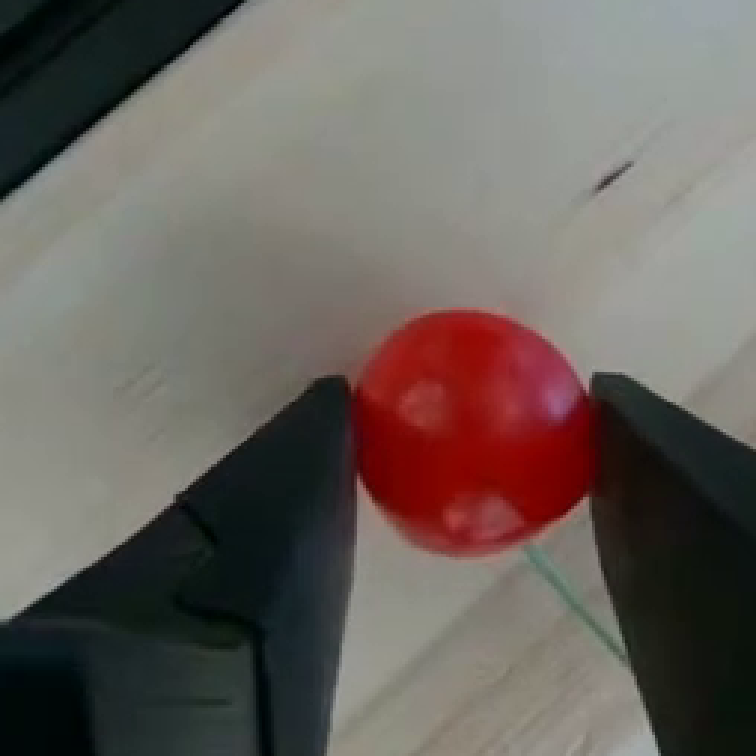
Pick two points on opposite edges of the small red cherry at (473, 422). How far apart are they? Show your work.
Actual size ≈ 2.4 cm
Opposite edges: (467, 307), (481, 553)
Size in the image = √((481 − 467)² + (553 − 307)²) = 246 px
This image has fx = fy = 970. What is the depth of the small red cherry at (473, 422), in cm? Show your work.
Depth = focal length × actual size / size in the image = 970 × 2.4 / 246 = 9.5 cm
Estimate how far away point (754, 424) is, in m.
0.12
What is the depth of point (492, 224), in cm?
11.4
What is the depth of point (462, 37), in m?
0.11
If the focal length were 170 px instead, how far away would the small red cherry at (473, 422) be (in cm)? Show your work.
Depth = focal length × actual size / size in the image = 170 × 2.4 / 246 = 1.7 cm
